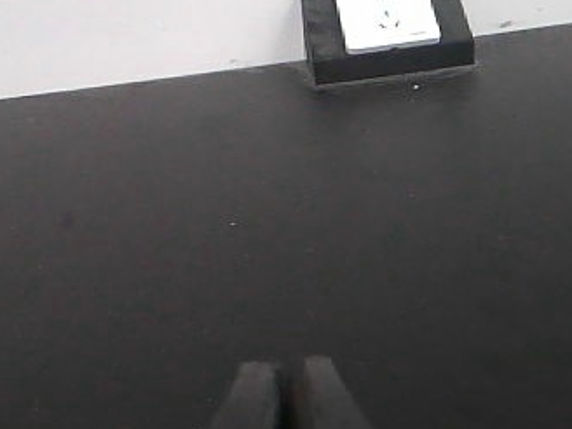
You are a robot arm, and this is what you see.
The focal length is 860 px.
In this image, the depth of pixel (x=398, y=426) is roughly 363 mm.
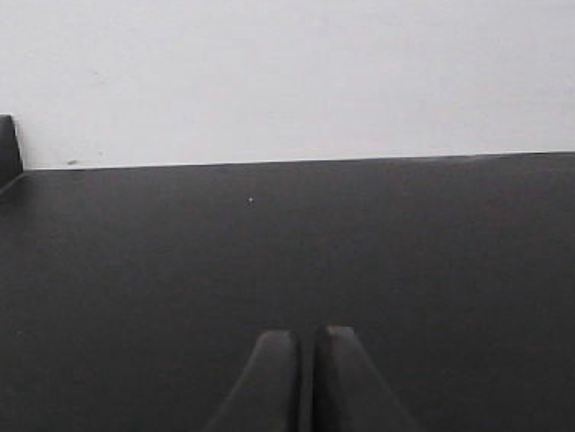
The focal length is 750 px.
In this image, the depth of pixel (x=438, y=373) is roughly 479 mm.
